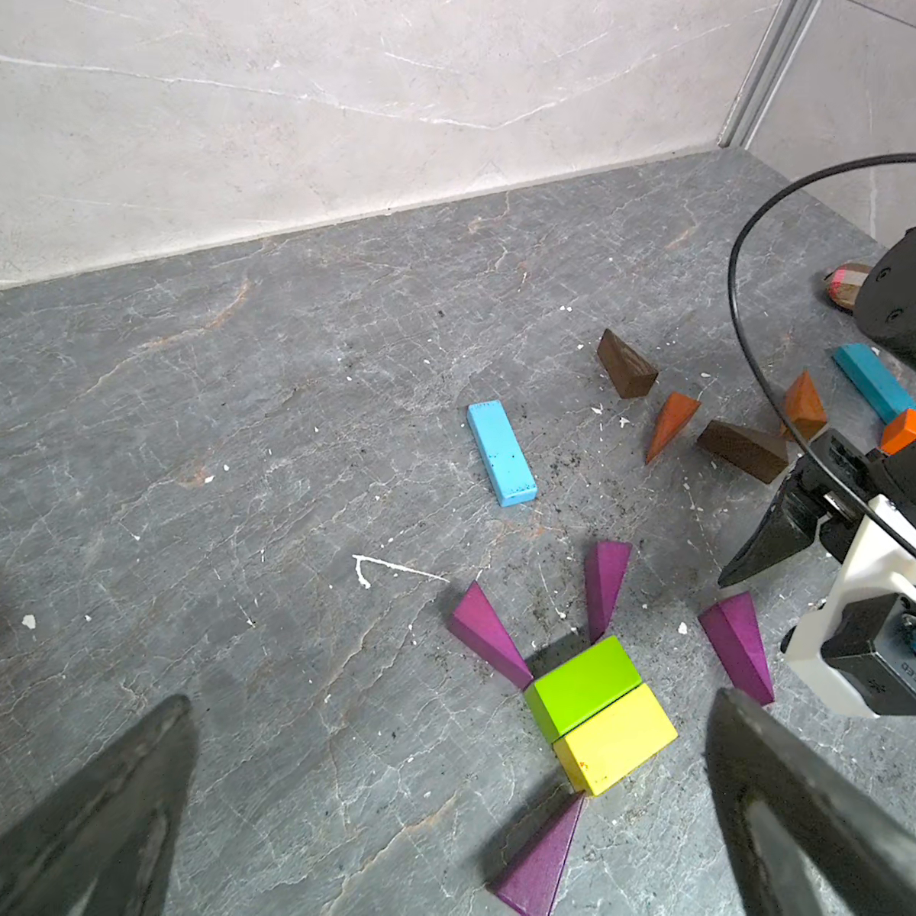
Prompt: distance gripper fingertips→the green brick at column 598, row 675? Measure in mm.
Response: 235 mm

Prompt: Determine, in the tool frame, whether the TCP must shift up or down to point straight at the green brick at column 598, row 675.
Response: down

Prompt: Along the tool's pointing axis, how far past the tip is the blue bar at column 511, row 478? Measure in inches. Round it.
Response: 11 in

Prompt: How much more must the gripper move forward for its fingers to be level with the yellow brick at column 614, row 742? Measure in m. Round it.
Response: 0.12 m

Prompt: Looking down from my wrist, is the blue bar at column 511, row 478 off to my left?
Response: no

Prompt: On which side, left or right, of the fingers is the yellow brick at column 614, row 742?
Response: right

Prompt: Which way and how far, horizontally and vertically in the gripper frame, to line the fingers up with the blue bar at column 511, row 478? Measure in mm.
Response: 46 mm to the right; 113 mm down

